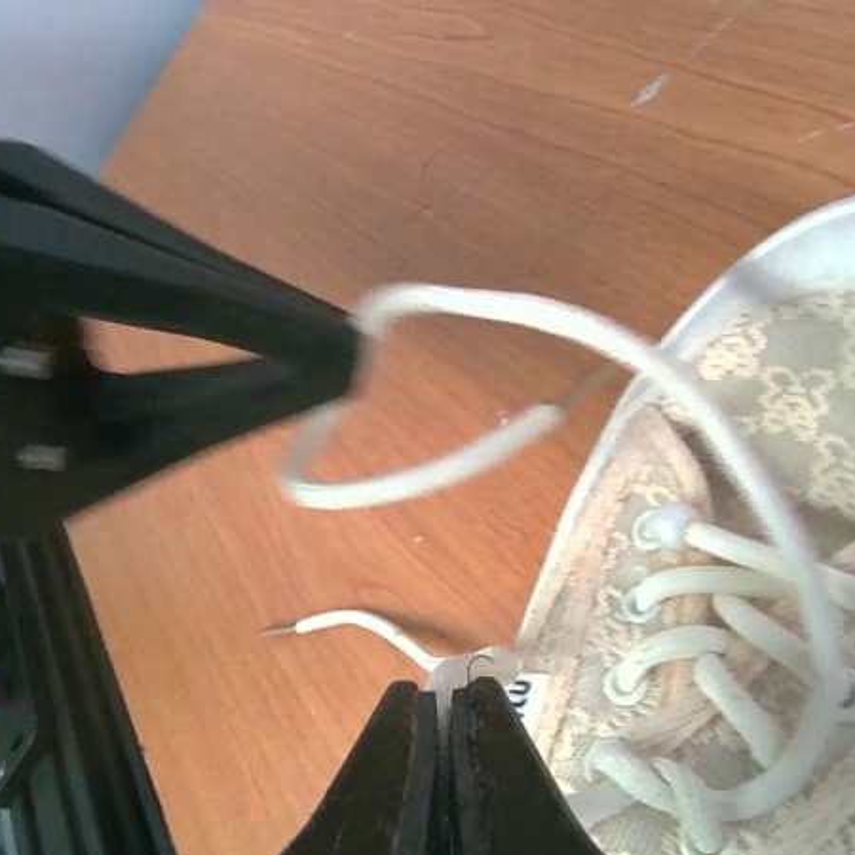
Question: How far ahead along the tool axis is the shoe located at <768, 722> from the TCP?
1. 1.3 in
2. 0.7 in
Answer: 2.

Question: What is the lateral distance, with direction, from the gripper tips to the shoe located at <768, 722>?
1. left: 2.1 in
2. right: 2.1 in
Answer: 2.

